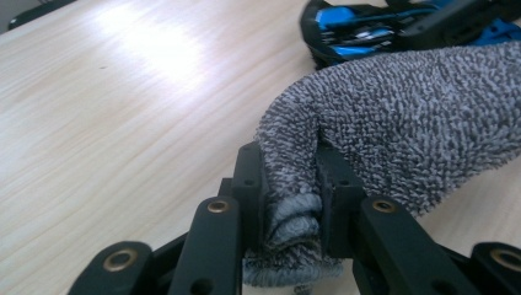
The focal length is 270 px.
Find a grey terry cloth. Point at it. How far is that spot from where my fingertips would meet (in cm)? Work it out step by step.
Where the fingertips would meet: pixel (283, 165), depth ≈ 11.4 cm
Grey terry cloth: pixel (414, 112), depth ≈ 9.6 cm
Forward = object depth - fingertip depth = 9.6 - 11.4 = -1.8 cm
Right of the fingertips ≈ 4.6 cm
Down from the fingertips ≈ -2.0 cm
Total distance = sqrt(forward^2 + right^2 + down^2) = sqrt((-1.8)^2 + 4.6^2 + (-2.0)^2) = 5.3 cm
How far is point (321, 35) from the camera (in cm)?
17.3
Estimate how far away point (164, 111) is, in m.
0.189
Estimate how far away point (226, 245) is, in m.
0.058
